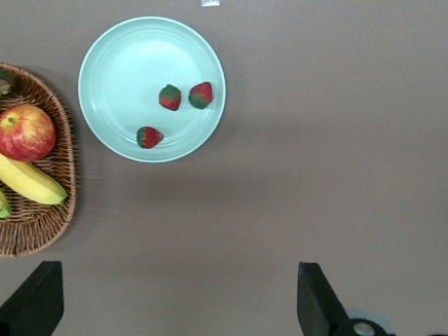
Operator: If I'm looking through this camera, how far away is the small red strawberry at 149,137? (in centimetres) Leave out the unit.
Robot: 53.7
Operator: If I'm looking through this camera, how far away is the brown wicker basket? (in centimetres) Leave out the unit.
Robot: 58.3
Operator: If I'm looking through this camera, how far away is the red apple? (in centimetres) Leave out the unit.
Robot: 49.3
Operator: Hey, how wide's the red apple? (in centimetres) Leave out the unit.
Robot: 7.8
